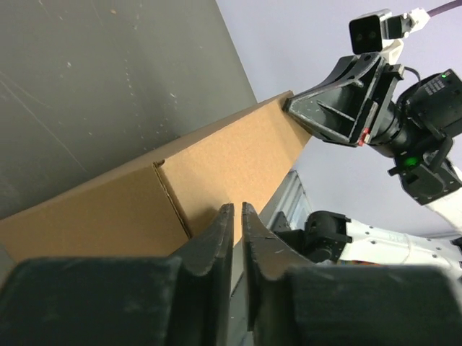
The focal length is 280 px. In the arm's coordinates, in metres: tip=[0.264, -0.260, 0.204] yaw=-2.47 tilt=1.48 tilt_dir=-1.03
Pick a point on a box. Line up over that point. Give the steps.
Box: at (143, 208)
Going straight down, the gripper lands at: (236, 209)
Gap right in the picture: about -0.036 m
Gap up in the picture: about -0.006 m
Picture right, in the arm's axes = (cos(yaw), sin(yaw)) = (cos(-2.47), sin(-2.47)) = (-0.783, -0.622)
Picture up, in the arm's axes = (-sin(yaw), cos(yaw)) = (0.622, -0.783)
Move = gap right * picture right + gap up * picture up = -0.036 * (-0.783, -0.622) + (-0.006) * (0.622, -0.783) = (0.024, 0.027) m
Goal = tip + move = (0.264, -0.260) + (0.024, 0.027) = (0.288, -0.233) m
Distance to move = sqrt(0.024^2 + 0.027^2) = 0.036 m
Lined up to begin with (within 0.02 m)? 0.036 >= 0.02, so no
